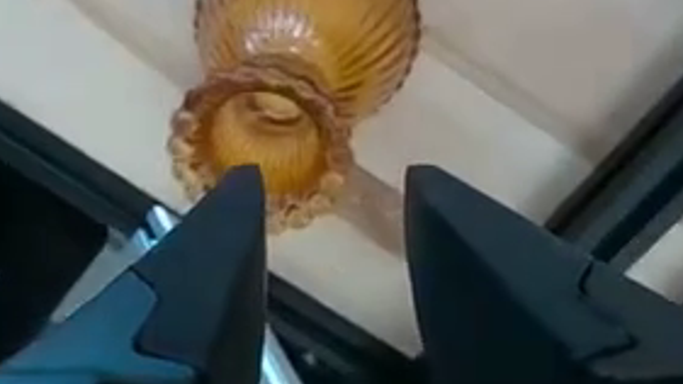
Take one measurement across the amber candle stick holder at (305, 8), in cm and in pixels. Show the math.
True size ~ 5.6 cm
Edge pixels: (195, 23), (371, 111)
Size in the image = sqrt((371 - 195)**2 + (111 - 23)**2) = 197 px
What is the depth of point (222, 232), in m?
0.083
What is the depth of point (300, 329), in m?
0.285
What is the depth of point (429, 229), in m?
0.093
